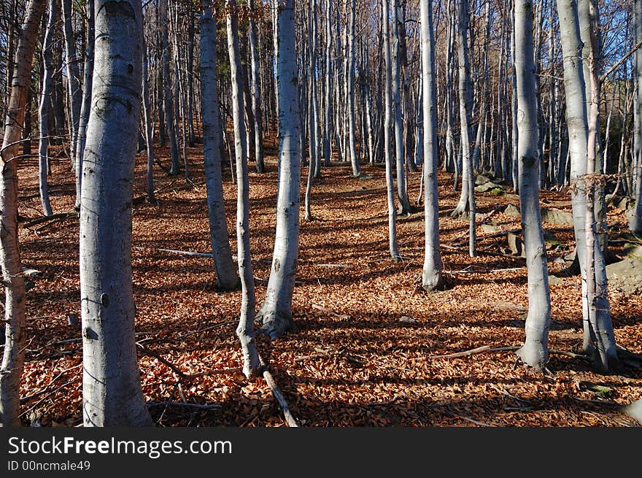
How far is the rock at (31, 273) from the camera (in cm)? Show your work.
Edge pixels: (23, 272), (41, 273)
Actual size ≈ 36.4 cm
Size in pixels = √((41 - 23)² + (273 - 272)²) = 18 px
Focal length ≈ 370 px
Depth = focal length × actual size / size in pixels = 370 × 36.4 / 18 = 748.2 cm
